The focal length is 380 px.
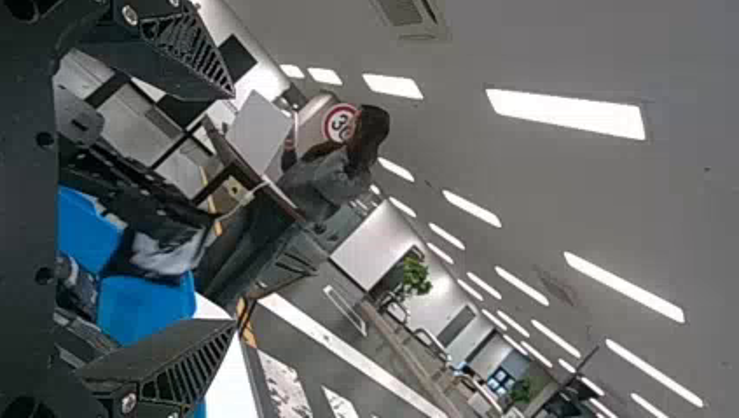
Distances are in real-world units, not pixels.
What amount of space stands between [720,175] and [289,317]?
362.8cm

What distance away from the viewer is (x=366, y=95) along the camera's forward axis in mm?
5871

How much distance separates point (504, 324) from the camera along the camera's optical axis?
780.8 cm

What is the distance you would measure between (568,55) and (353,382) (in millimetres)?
3532

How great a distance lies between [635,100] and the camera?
2.125 m

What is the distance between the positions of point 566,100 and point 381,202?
6134 millimetres

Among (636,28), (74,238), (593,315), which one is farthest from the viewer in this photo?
(593,315)

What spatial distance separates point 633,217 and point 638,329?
229.4 centimetres

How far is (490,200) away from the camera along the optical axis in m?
5.033

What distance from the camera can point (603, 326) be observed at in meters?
5.168

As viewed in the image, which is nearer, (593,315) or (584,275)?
(584,275)

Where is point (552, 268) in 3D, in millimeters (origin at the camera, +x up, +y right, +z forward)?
(-803, 2479, 5078)

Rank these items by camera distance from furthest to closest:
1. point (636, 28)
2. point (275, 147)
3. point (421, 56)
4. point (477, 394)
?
point (477, 394), point (421, 56), point (636, 28), point (275, 147)

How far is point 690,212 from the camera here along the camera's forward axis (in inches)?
96.27

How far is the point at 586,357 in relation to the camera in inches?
253.05

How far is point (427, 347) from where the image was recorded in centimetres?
772.5

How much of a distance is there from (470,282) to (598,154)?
5761 millimetres

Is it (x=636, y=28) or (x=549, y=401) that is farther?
(x=549, y=401)

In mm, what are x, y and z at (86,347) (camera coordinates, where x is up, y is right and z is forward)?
(-129, -264, 354)

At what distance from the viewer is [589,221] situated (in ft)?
11.454

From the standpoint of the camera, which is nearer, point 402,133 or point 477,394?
point 402,133

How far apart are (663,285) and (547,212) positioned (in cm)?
119.2

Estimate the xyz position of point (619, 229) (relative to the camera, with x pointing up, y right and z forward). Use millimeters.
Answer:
(-182, 2166, 3239)
